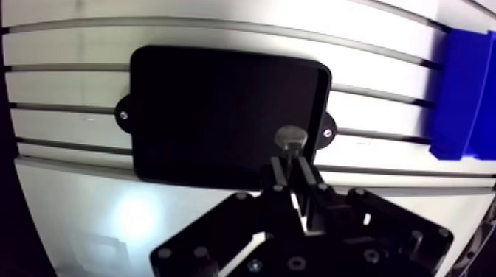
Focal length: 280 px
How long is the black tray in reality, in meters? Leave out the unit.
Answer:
0.232
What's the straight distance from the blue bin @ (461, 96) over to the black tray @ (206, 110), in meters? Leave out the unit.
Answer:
0.291
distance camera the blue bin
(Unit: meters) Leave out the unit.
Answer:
0.246
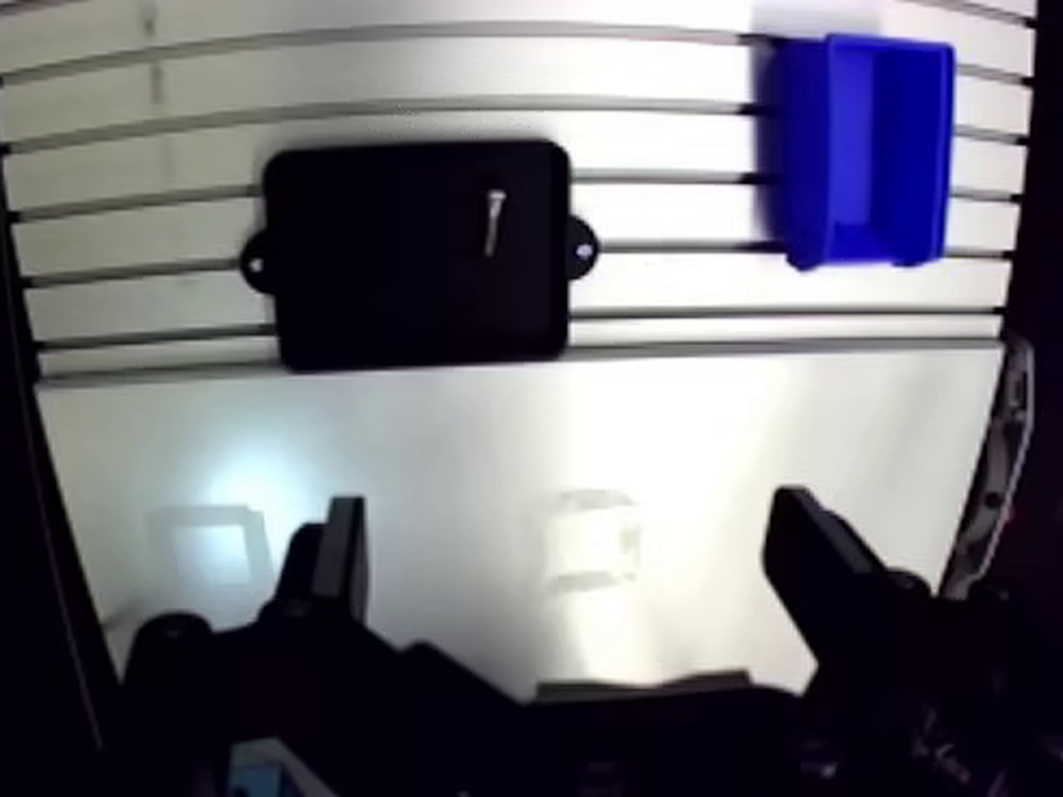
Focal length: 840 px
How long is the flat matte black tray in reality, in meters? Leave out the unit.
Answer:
0.244
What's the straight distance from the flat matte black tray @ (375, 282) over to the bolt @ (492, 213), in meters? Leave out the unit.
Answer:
0.091
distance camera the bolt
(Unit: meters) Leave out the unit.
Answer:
0.534
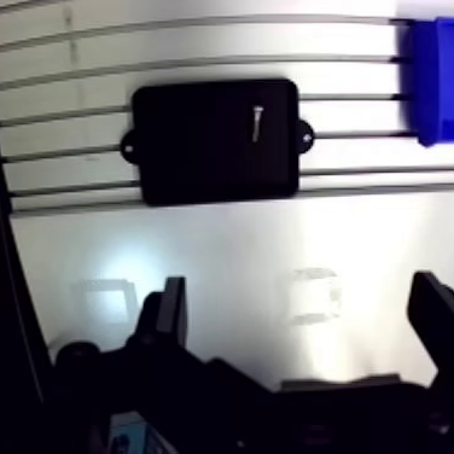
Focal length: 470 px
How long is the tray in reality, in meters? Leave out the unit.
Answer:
0.243
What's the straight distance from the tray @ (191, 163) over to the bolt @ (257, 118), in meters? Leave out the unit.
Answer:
0.099
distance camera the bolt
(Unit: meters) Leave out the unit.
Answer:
0.551
